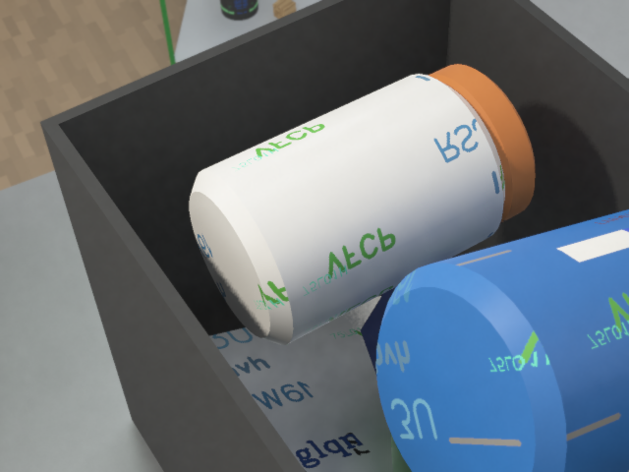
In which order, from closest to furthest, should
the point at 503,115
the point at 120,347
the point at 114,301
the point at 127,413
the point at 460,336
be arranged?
the point at 460,336 < the point at 503,115 < the point at 114,301 < the point at 120,347 < the point at 127,413

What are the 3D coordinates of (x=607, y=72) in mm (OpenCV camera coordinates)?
(115, -64, 437)

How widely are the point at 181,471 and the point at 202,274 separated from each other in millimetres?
93

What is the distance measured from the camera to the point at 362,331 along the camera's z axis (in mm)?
478

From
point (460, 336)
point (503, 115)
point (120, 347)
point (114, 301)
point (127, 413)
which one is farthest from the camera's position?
point (127, 413)

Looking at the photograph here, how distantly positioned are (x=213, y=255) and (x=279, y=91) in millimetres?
93

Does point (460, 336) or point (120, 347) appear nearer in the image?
point (460, 336)

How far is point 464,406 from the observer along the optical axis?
33.2cm

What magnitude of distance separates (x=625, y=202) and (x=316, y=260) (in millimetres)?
147

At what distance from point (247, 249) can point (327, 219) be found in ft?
0.099

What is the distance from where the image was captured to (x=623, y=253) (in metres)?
0.345

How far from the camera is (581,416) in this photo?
1.016ft

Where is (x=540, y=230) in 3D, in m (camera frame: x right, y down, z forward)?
(0.107, -0.003, 0.533)

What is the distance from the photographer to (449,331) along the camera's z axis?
0.331 metres

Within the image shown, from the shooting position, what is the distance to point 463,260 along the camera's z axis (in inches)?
13.26

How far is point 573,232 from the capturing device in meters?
0.358

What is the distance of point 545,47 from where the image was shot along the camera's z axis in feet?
1.519

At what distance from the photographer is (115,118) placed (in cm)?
44.4

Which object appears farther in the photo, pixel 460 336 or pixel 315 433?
pixel 315 433

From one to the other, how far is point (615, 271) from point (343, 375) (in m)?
0.208

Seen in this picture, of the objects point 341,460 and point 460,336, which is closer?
point 460,336

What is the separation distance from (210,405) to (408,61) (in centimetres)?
21.2

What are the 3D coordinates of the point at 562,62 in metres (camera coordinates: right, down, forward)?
(0.101, -0.071, 0.457)
